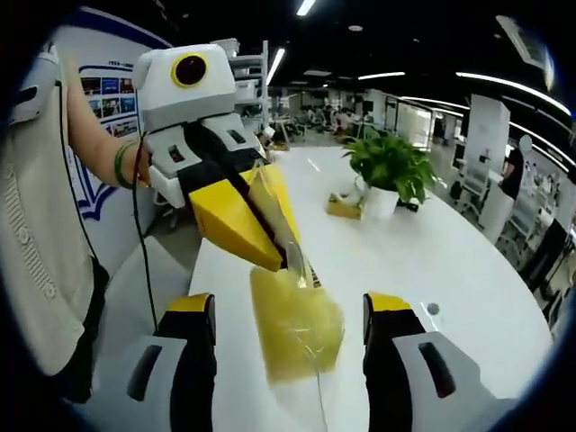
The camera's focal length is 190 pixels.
Along the viewing direction, how far away is the spot at (359, 283)?
Somewhere near 44.2cm.
I need to know: is the spot at (342, 114) nearer the camera than the spot at (336, 205) is? True or false?
false
Is the spot at (337, 174) less than 170cm out from the lens? True or false?
true
3.7cm — is the spot at (229, 239) closer than that to the camera? True or false?
false
Going by depth from the camera, is the spot at (229, 338) the nearer one relative to the spot at (332, 231)? True or false?
true
What's the length of the vector from the spot at (342, 114) to the spot at (337, 174)?
Close to 520.5cm.
